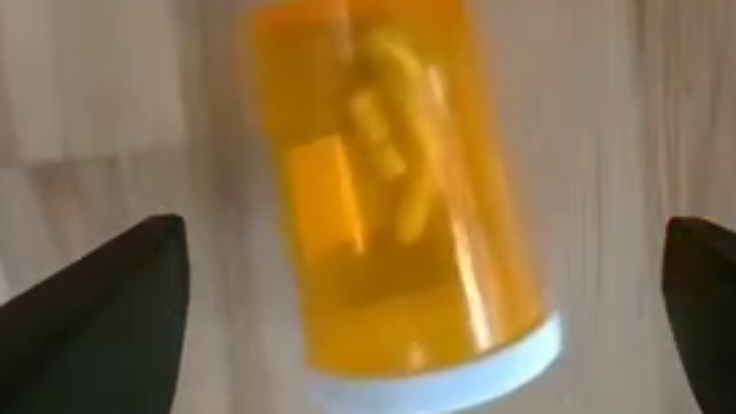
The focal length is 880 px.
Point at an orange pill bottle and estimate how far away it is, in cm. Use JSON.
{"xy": [434, 328], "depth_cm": 13.2}
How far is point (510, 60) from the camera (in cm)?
17.0
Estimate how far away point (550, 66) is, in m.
0.169
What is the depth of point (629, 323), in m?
0.174
